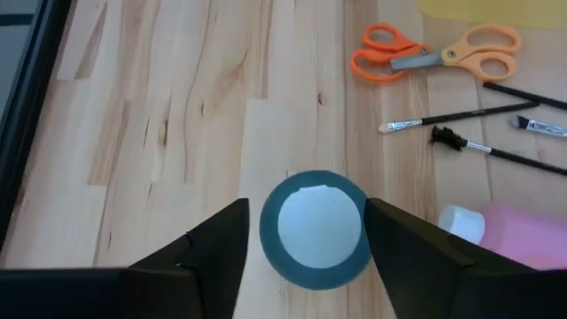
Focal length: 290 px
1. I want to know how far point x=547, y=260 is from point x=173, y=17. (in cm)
40.5 cm
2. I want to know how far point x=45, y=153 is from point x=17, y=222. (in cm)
7.1 cm
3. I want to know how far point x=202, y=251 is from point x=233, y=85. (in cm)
25.3 cm
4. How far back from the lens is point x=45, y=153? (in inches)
11.6 in
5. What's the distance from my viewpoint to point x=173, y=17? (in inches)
12.8 in
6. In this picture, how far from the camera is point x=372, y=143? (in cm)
26.5 cm
